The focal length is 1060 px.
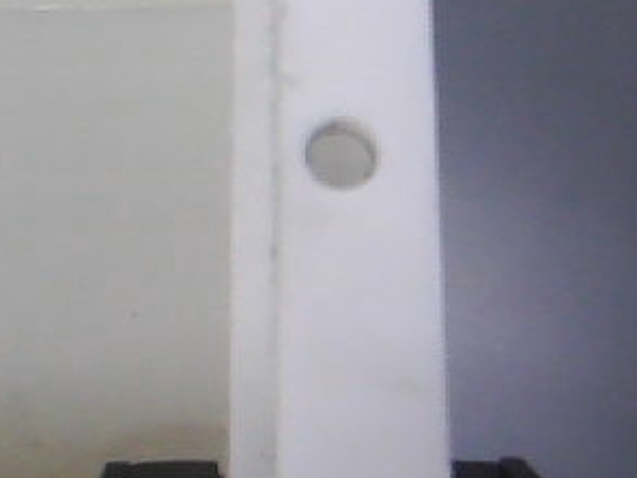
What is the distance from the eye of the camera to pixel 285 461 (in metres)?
0.09

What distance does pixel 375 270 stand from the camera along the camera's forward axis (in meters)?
0.09

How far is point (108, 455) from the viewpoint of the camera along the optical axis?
0.29 metres

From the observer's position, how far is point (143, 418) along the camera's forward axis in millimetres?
297

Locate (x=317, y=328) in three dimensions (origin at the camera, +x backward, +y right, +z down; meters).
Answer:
(-0.093, 0.000, 0.008)

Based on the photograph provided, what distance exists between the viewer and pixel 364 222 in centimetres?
9.5

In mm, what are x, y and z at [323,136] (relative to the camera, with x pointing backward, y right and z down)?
(-96, 0, -9)

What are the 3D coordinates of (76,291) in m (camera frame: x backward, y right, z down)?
(-0.311, -0.071, 0.015)

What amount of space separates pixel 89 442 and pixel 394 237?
0.718 ft

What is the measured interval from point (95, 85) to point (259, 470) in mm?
251

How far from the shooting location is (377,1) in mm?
102

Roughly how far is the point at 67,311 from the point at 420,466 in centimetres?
23.4

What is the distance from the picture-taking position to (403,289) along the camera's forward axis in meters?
0.09

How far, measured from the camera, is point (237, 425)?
9.5cm

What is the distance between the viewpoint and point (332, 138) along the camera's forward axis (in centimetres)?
9.6
